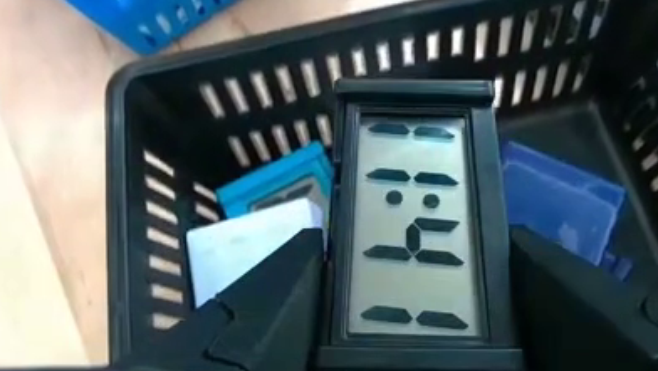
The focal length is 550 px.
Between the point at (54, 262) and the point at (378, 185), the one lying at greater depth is the point at (54, 262).
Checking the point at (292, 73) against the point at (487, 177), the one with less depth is the point at (487, 177).
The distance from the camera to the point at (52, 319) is 0.18 m.
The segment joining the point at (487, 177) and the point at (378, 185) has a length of 0.02 m.
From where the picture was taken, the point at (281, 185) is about 0.16 m away.
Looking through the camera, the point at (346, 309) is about 0.09 m away.
